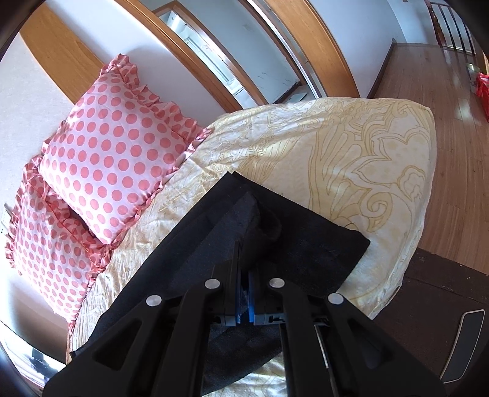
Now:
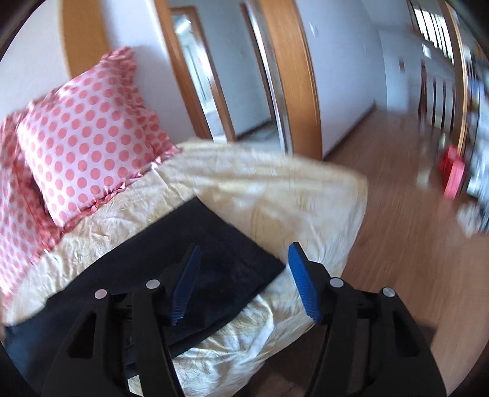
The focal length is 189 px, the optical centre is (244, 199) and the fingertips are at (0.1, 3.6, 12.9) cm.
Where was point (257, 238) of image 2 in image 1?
[323, 207]
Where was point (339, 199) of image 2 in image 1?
[411, 136]
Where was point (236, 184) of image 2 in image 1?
[279, 145]
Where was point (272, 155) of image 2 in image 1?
[312, 103]
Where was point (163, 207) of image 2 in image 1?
[202, 194]
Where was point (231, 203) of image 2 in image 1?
[279, 168]
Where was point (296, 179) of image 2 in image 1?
[350, 121]
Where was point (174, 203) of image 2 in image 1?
[212, 185]
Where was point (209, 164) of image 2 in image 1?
[245, 133]
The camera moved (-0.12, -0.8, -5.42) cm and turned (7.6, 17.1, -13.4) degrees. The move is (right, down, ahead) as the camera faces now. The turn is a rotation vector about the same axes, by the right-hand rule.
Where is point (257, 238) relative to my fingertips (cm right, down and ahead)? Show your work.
In image 1: (323, 207)
Lens distortion: small
Corrected for the turn = (323, 207) rotated by (-7.6, -17.1, 13.4) degrees = (257, 242)
Disparity in y = 242 - 238 = 4 px, too small to triangulate
Depth by eye: about 19.0 cm
Right of the camera = (x - centre x) * depth / focal length = (257 - 244) * 19.0 / 189 = 1.3 cm
Down from the camera = (y - centre y) * depth / focal length = (238 - 199) * 19.0 / 189 = 3.9 cm
From the fingertips = (right, down, depth) - fingertips = (1.3, 3.9, 19.0) - (0.1, 3.6, 12.9) = (1.2, 0.3, 6.1) cm
Would the fingertips close on that exact spot? no
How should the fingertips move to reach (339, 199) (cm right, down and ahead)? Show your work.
In image 1: (411, 136)
Lens distortion: too large to triangulate
Depth by eye: about 20.2 cm
Right of the camera: about 11.2 cm
Down from the camera: about 0.1 cm
From the fingertips = (right, down, depth) - fingertips = (11.2, 0.1, 20.2) - (0.1, 3.6, 12.9) = (11.1, -3.5, 7.3) cm
Would the fingertips close on that exact spot? no
